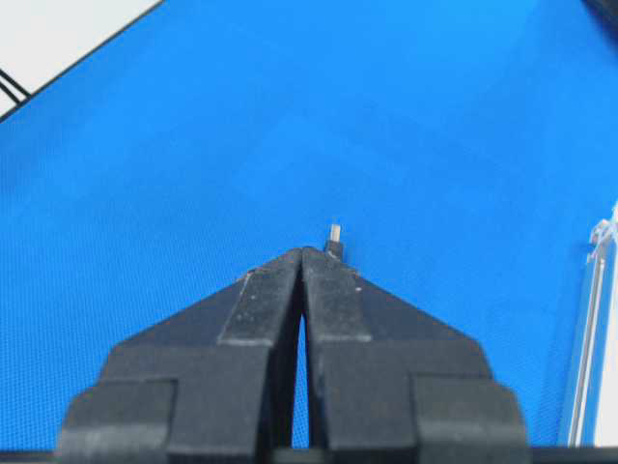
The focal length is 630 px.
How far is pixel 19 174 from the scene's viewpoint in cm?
27.3

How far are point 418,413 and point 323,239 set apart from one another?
0.21 meters

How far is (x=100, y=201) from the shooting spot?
0.27 m

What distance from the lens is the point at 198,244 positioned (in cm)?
27.1

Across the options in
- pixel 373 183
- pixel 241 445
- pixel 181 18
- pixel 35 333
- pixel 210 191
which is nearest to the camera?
pixel 241 445

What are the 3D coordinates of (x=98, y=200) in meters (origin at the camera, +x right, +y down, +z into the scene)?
(-0.090, -0.018, 0.274)

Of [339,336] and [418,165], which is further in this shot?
[418,165]

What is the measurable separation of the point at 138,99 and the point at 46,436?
0.18m

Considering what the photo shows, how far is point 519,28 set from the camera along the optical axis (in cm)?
46.0

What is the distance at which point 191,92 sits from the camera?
33.2cm

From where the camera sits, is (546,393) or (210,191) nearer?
(546,393)

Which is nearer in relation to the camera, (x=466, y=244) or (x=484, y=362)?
(x=484, y=362)

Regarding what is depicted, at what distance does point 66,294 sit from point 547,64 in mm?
355

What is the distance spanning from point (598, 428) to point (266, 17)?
0.29 metres

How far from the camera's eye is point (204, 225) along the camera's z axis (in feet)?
0.91

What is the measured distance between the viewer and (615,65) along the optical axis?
45.7 centimetres

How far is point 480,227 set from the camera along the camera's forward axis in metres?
0.32

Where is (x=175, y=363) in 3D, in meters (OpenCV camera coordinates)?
(-0.018, 0.017, 0.087)

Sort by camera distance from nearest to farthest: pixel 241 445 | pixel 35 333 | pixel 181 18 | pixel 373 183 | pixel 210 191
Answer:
1. pixel 241 445
2. pixel 35 333
3. pixel 210 191
4. pixel 373 183
5. pixel 181 18

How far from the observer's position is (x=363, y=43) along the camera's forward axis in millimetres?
399

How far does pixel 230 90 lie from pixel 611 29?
0.33m

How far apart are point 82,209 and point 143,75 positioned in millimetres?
97

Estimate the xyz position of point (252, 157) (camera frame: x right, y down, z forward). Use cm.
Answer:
(-2.6, -4.2, 31.2)
